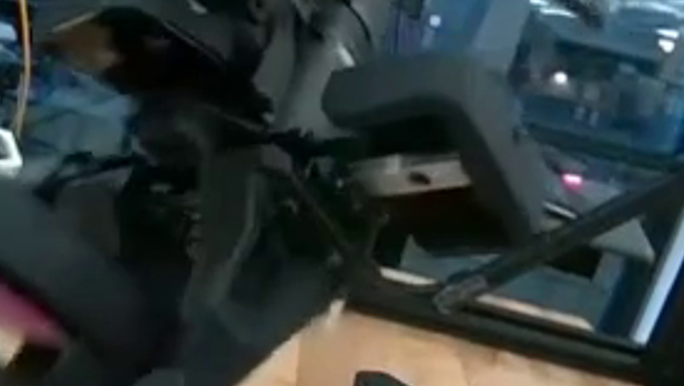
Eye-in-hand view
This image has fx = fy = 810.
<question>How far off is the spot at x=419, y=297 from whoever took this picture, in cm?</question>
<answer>79.1 cm.</answer>
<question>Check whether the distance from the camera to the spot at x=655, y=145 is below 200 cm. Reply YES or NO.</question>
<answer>NO.</answer>
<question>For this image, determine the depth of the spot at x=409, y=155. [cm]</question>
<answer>22.5 cm.</answer>
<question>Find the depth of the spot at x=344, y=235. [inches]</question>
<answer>9.6 in.</answer>
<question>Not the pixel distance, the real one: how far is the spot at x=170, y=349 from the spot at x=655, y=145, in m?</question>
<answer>3.772 m.</answer>
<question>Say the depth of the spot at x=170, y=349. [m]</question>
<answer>0.209 m.</answer>
